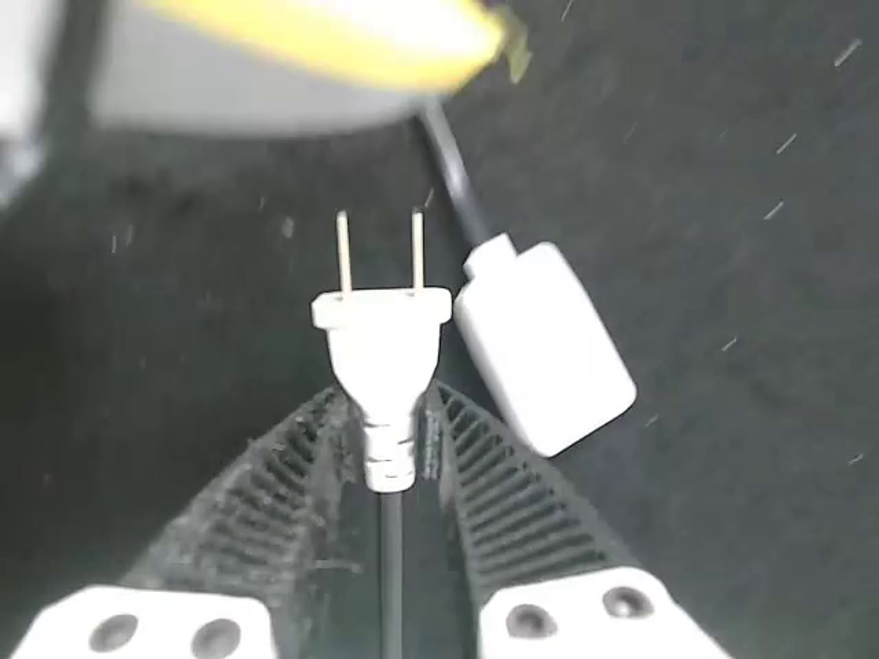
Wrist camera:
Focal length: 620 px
**Planning a pinch grasp: is the white rectangular plastic outlet block seen at [541, 349] narrower than the 1 cm finger gap?**
nope

**Where along the depth axis is the white two-prong plug, counting from the camera?**
I'd say 11.0 cm.

**Camera-to-white rectangular plastic outlet block seen at [541, 349] range?**
It's roughly 16.1 cm from the lens.

